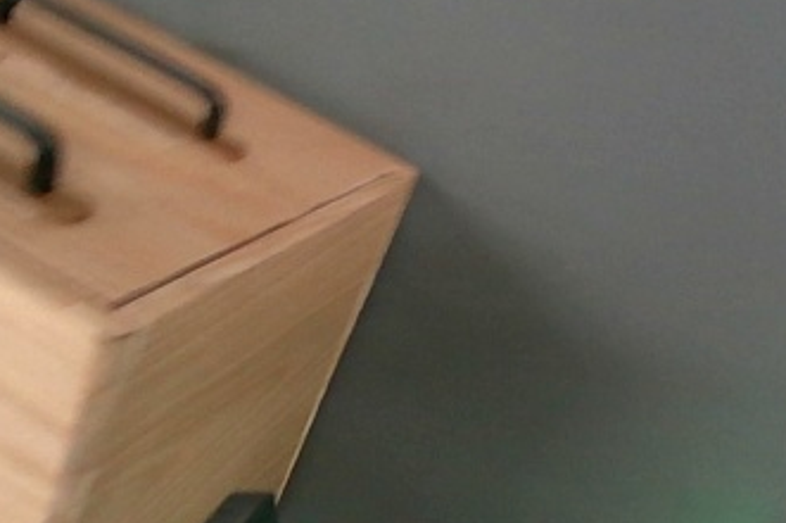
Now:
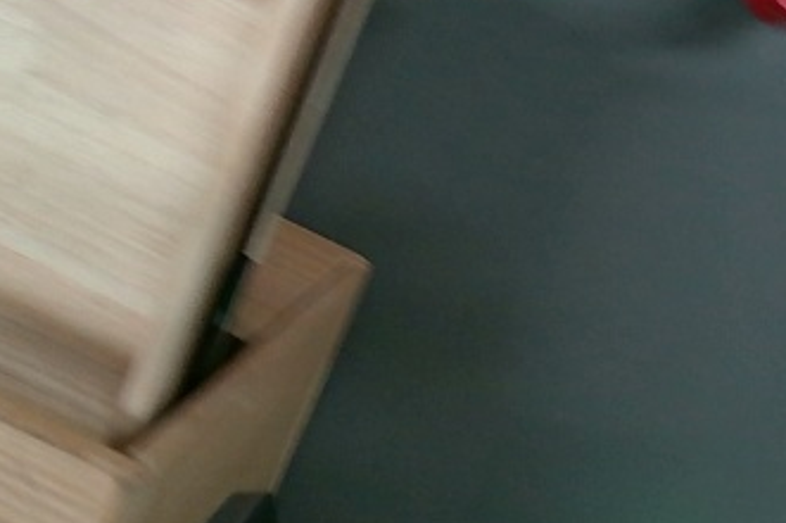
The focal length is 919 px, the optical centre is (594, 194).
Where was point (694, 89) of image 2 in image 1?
out of view
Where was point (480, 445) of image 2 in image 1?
[527, 379]
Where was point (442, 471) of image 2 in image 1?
[486, 406]
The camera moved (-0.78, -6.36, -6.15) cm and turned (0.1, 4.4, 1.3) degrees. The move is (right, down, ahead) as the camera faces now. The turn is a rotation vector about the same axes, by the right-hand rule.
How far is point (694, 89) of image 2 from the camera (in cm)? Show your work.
In image 1: out of view, so can't triangulate
Depth by eye: about 67.8 cm
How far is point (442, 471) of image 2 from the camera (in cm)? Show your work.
In image 1: (486, 406)
Lens distortion: small
Without the rotation = (486, 406) rotated by (-0.1, -4.4, -1.3) degrees = (419, 413)
Shift in y = 413 - 471 = -58 px
Pixels from centre = 413 - 194 = 219 px
Depth = (focal length * move down - pixels from centre * move ahead) / shift = (919 * (-6.36) - 219 * (-6.15)) / (-58) = (-5844.84 - (-1346.85)) / (-58) = -4497.99 / (-58) = 77.6 cm
